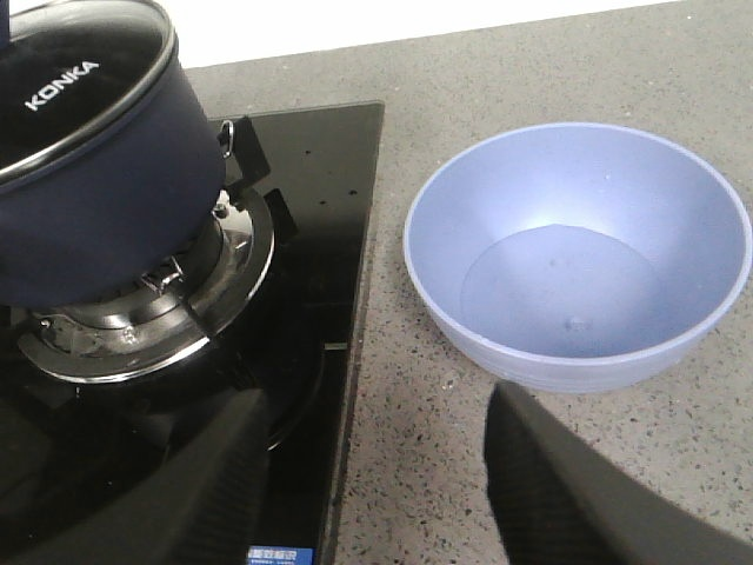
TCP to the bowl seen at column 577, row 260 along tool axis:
0.209 m
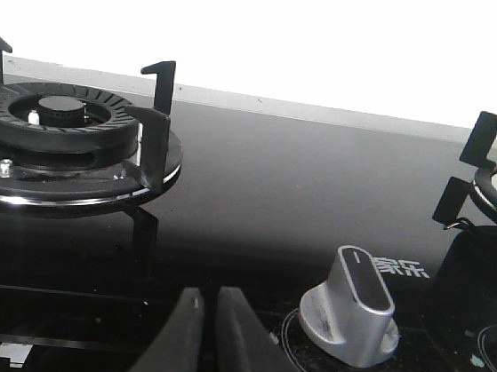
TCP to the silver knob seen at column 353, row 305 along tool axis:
0.043 m
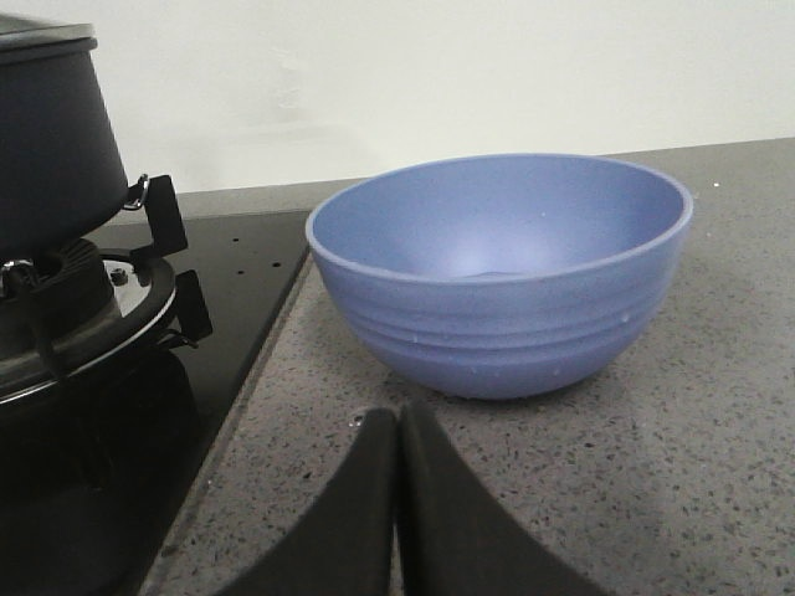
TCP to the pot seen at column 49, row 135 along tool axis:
0.177 m
